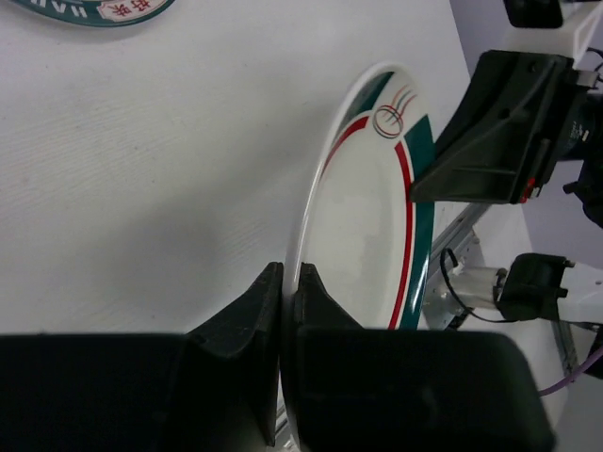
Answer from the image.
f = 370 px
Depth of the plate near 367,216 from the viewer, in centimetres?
Approximately 22.3 cm.

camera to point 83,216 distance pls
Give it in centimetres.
I'd estimate 27.8 cm.

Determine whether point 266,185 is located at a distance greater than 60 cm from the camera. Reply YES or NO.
NO.

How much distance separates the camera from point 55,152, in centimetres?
Looks like 26.7 cm.

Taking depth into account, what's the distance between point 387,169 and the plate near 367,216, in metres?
I get 0.031 m.

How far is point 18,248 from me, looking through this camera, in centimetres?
About 25.3 cm from the camera.

